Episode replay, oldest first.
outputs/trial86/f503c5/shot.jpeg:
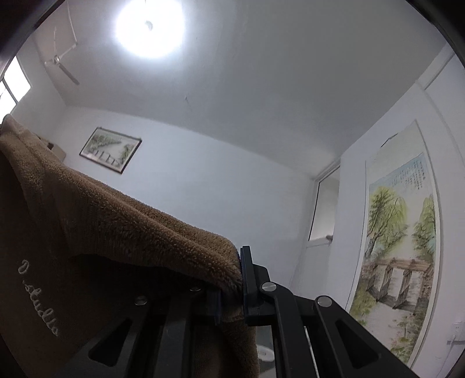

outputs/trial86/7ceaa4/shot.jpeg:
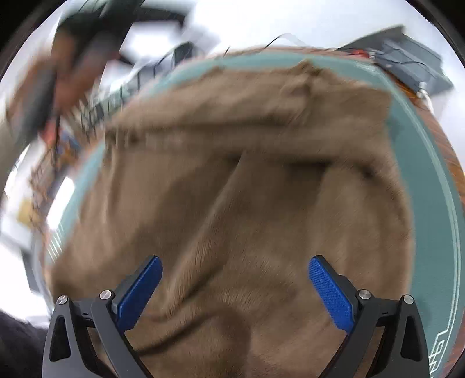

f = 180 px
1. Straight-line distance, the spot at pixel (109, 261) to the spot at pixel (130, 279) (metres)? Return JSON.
{"result_m": 0.14}
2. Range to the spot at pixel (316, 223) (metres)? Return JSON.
{"result_m": 0.16}
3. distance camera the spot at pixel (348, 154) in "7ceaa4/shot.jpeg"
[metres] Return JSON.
{"result_m": 0.16}
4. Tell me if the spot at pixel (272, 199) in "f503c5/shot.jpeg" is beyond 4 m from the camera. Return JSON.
{"result": false}
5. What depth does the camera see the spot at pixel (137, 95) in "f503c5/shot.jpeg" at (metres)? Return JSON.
{"result_m": 2.25}
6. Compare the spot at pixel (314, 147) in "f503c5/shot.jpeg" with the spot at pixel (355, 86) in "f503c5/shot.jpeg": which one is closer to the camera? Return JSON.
{"result": "spot at pixel (355, 86) in \"f503c5/shot.jpeg\""}
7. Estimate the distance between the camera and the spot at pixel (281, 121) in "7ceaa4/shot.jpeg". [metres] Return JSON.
{"result_m": 0.18}
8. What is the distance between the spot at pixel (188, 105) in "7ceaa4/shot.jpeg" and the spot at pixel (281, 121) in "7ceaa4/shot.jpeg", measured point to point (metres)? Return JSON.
{"result_m": 0.15}
